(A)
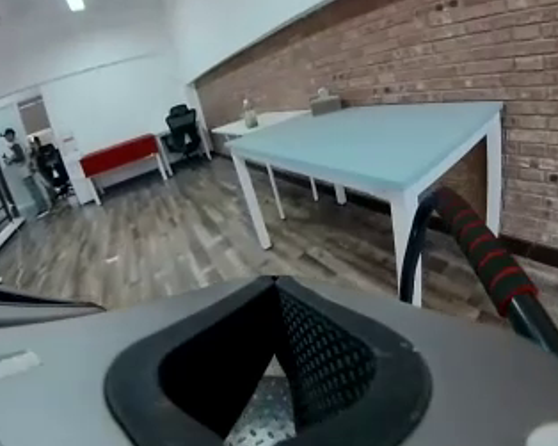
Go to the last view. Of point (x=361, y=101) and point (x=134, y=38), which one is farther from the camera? point (x=134, y=38)
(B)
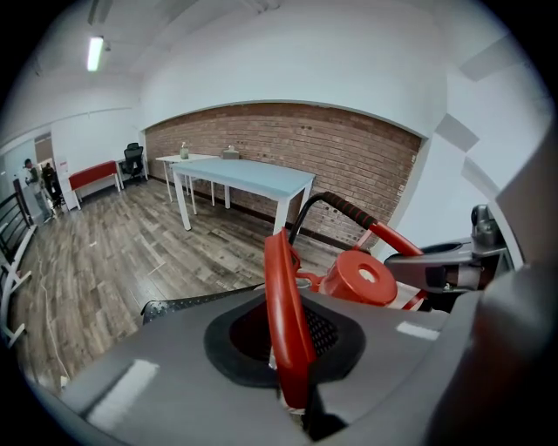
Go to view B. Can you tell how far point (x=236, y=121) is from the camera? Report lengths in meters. roughly 1.29 meters
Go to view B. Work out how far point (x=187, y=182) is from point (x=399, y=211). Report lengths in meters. roughly 3.01 meters
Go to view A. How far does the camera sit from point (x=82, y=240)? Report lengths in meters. roughly 2.54 meters
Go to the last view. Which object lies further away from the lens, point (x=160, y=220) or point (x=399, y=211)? point (x=160, y=220)
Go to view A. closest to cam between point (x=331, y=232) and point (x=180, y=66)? point (x=331, y=232)
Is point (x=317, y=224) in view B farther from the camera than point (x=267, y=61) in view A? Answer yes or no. no
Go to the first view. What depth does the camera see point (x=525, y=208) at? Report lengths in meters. roughly 0.95 meters
